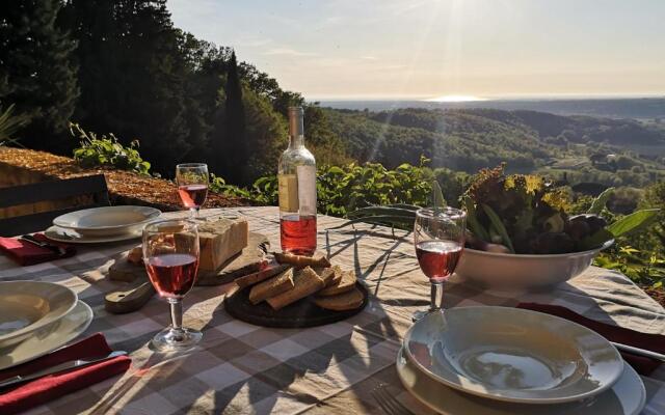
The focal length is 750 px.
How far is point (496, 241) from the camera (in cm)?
123.9
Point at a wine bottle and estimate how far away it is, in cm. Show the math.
Location: (297, 191)
Edges: (295, 107), (298, 254)
Size in the image = √((298 - 295)² + (254 - 107)²) = 147 px
True size ≈ 26.9 cm
Distance = focal length × true size / size in the image = 750 × 26.9 / 147 = 137.2 cm
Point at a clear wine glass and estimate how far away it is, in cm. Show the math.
Location: (173, 275)
Edges: (169, 220), (177, 350)
Size in the image = √((177 - 169)² + (350 - 220)²) = 130 px
True size ≈ 17.6 cm
Distance = focal length × true size / size in the image = 750 × 17.6 / 130 = 101.5 cm
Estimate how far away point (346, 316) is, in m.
1.123
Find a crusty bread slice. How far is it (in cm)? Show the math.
Location: (302, 259)
Edges: (274, 257), (329, 263)
Size in the image = √((329 - 274)² + (263 - 257)²) = 55 px
True size ≈ 9.0 cm
Distance = focal length × true size / size in the image = 750 × 9.0 / 55 = 122.7 cm
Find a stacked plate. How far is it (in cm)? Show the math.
Location: (101, 224)
Edges: (45, 232), (158, 216)
Size in the image = √((158 - 45)² + (232 - 216)²) = 114 px
True size ≈ 23.8 cm
Distance = focal length × true size / size in the image = 750 × 23.8 / 114 = 156.6 cm
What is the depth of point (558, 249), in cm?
119.8
